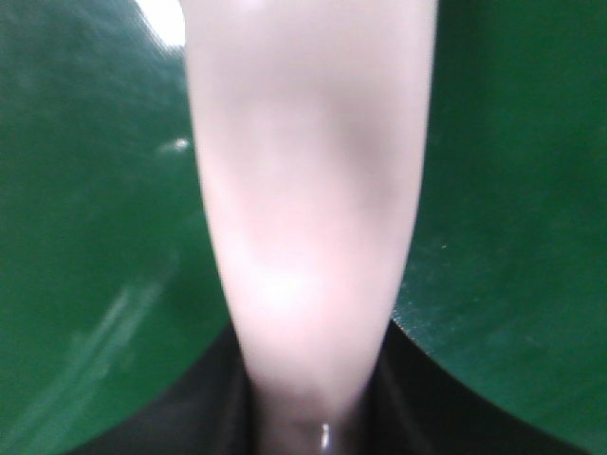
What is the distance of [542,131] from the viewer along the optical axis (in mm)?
138

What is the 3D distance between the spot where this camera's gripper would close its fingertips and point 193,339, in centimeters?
6.4

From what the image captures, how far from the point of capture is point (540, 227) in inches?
5.88

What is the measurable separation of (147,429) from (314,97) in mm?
54

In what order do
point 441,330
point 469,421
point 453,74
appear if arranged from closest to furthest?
1. point 469,421
2. point 453,74
3. point 441,330

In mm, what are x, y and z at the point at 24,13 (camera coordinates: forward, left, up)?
(129, 77, 54)

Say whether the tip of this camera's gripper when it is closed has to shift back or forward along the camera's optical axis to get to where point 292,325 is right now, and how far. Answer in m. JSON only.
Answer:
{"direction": "back", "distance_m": 0.032}

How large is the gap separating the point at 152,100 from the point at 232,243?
0.224ft

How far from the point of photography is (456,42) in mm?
130

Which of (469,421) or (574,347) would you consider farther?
(574,347)

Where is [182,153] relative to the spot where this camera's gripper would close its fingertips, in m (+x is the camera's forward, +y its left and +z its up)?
(0.020, 0.037, 0.048)

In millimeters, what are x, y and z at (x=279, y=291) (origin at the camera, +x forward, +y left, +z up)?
(86, 5, -15)

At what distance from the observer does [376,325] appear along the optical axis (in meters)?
0.091

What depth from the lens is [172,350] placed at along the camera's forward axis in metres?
0.169

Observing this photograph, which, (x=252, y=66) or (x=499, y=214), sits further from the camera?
(x=499, y=214)

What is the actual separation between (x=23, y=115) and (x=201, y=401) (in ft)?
0.366

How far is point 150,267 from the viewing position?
0.157 m

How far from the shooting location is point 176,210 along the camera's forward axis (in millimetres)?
149

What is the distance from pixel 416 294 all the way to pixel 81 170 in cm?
11.5

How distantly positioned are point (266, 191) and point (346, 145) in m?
0.016

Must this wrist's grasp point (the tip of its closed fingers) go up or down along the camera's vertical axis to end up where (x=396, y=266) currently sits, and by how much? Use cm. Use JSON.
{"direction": "up", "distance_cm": 1.9}

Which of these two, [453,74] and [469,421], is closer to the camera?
[469,421]

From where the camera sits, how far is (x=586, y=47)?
0.130 m

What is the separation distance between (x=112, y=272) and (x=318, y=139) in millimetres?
110

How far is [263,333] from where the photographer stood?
0.089 meters

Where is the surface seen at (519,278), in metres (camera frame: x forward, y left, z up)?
(0.157, -0.071, -0.022)

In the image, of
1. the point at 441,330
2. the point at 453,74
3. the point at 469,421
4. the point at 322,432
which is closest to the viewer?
the point at 469,421
